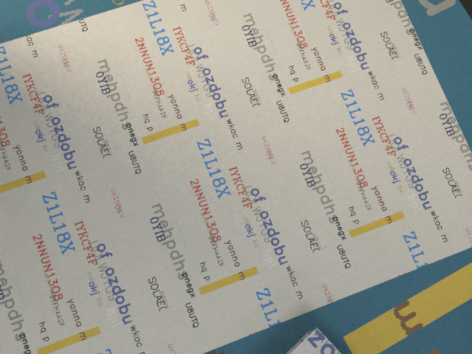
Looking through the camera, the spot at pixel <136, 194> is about 47.5 centimeters away.
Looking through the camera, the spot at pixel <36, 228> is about 46.4 centimeters away.
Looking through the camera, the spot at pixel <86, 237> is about 46.6 centimeters away.
